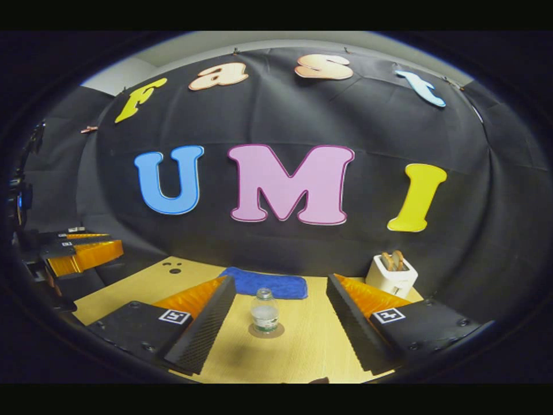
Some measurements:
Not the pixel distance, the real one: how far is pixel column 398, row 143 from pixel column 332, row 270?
65.1 cm

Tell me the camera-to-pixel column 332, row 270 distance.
73.8 cm

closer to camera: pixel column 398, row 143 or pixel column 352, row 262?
Pixel column 398, row 143

